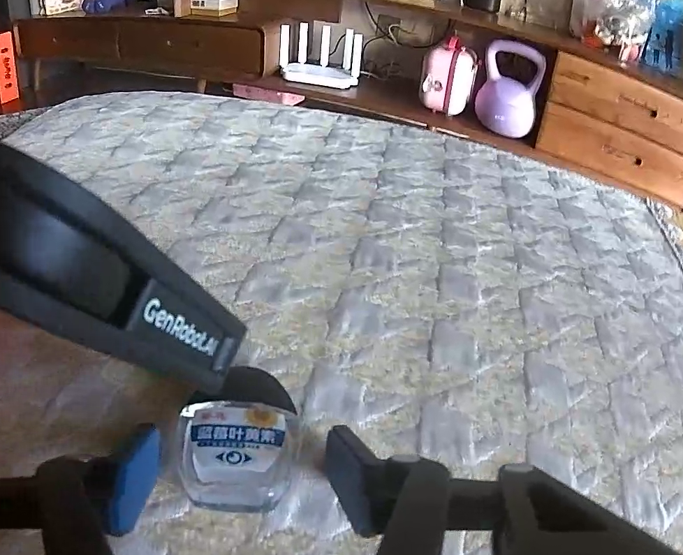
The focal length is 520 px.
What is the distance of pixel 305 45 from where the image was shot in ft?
5.22

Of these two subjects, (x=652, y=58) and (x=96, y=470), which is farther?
(x=652, y=58)

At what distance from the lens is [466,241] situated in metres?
0.29

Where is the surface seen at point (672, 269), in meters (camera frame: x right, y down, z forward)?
(0.233, -0.010, 0.309)

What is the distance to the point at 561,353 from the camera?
0.23 m

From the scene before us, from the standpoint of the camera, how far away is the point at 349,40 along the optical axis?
1.55 m

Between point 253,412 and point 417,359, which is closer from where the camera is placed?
point 253,412

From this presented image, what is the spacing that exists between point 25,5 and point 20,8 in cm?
2.4

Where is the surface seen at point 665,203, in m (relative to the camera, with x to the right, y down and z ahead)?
(0.955, -0.227, 1.292)

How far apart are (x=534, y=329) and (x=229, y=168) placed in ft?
0.68

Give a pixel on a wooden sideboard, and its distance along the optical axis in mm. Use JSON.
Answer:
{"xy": [628, 119], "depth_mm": 1218}

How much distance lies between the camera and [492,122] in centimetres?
138.8

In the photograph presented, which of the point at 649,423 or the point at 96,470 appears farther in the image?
the point at 649,423

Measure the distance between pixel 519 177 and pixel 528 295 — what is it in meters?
0.15

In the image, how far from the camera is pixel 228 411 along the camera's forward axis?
0.15m

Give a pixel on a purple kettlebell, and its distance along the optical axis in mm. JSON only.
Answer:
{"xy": [510, 94], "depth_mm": 1329}

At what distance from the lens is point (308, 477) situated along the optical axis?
15.9cm

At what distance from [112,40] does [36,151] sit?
1607 mm

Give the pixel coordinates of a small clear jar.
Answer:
[237, 461]

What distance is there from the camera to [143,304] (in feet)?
0.25
